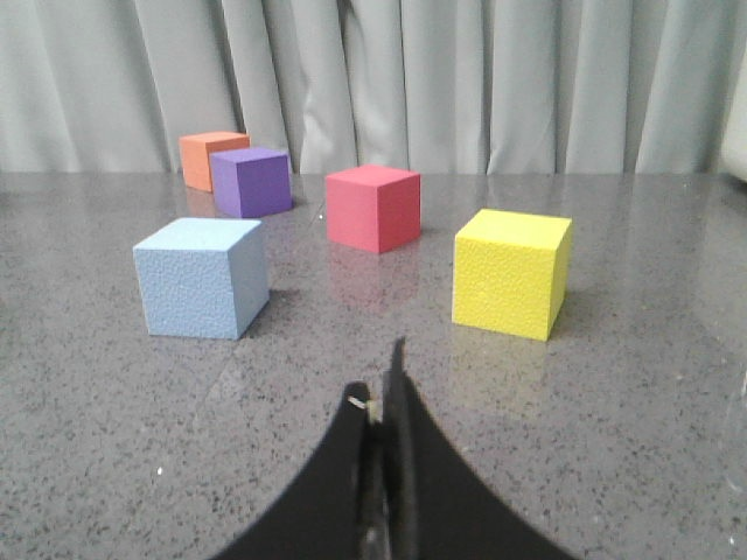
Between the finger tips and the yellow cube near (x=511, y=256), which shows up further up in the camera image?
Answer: In the camera image, the yellow cube near (x=511, y=256) appears further up.
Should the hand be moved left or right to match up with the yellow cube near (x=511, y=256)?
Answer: Relative to the gripper, the yellow cube near (x=511, y=256) is on the right.
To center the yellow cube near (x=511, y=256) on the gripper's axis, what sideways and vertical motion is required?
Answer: Aligning the claw with the yellow cube near (x=511, y=256) in the end effector's frame takes 7.8 cm right and 4.1 cm down.
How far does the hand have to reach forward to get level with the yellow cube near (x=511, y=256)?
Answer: Moving straight along its axis, the tool tip reaches the level of the yellow cube near (x=511, y=256) after 21.9 cm.
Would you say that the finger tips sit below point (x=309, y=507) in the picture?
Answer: No.
